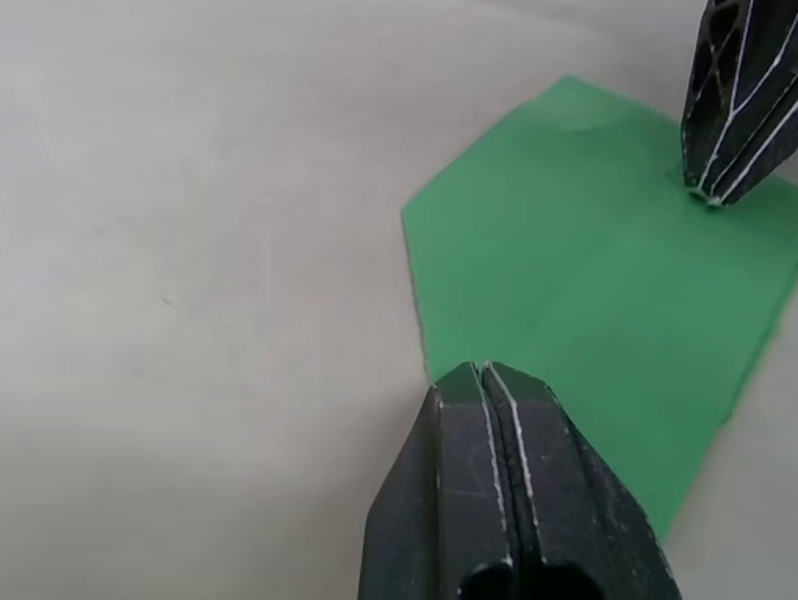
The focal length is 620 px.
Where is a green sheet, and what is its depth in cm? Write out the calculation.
Location: (568, 262)
Endpoints: (418, 194), (749, 372)
Apparent size = √((749 - 418)² + (372 - 194)²) = 376 px
True size ≈ 7.6 cm
Depth = focal length · true size / apparent size = 620 · 7.6 / 376 = 12.5 cm
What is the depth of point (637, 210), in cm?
13.8
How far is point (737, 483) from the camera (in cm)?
10.2
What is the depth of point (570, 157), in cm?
14.8
